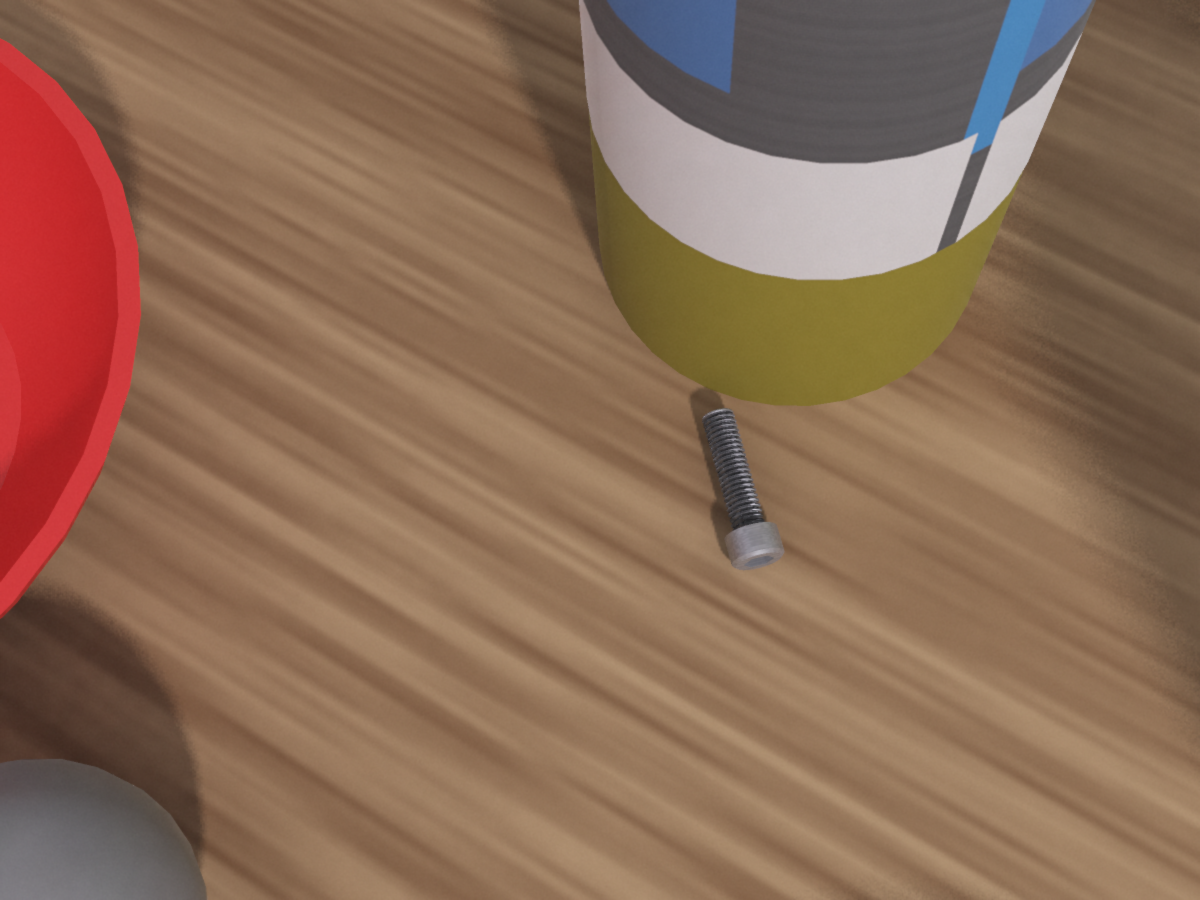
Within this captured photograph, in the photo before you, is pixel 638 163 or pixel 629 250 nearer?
pixel 638 163

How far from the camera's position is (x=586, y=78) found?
0.187 meters

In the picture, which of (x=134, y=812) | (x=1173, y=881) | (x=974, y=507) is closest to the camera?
(x=134, y=812)

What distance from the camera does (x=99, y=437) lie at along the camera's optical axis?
186 millimetres

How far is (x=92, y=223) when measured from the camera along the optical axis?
207 mm

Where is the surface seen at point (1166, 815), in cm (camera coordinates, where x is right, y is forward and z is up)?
(7.6, 19.6, -4.9)

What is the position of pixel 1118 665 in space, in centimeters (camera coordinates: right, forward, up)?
(7.2, 20.4, -3.0)

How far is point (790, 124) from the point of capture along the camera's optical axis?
153 millimetres

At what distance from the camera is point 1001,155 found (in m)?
0.169

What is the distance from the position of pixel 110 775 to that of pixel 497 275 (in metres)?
0.096

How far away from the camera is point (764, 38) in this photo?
5.57 inches

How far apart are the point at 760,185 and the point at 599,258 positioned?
6.8cm

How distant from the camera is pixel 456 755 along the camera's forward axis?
20.3 centimetres

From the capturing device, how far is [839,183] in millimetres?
162

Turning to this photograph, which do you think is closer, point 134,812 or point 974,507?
point 134,812

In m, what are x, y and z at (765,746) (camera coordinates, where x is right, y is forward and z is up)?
(0.023, 0.202, -0.041)

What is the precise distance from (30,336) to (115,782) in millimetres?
79

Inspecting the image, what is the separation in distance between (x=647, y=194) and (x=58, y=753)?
11.3cm

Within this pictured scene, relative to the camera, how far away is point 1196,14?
0.244 m

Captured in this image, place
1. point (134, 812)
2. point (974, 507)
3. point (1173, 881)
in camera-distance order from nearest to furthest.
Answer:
point (134, 812), point (1173, 881), point (974, 507)

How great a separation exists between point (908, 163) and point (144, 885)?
0.387 feet

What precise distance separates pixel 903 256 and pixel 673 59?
0.044m

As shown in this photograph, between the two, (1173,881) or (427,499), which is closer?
(1173,881)
